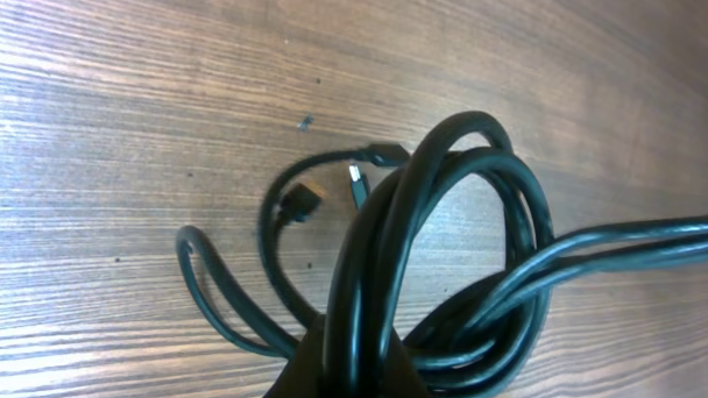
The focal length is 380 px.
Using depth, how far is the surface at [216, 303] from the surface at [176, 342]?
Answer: A string stretched from the surface at [216, 303] to the surface at [176, 342] would measure 30 millimeters.
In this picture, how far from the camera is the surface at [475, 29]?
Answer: The distance between the lens and the surface at [475, 29] is 302 millimeters.
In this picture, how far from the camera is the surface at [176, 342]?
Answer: The photo places the surface at [176, 342] at a depth of 214 millimeters.
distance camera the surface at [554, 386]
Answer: The surface at [554, 386] lies at roughly 407 millimeters from the camera.
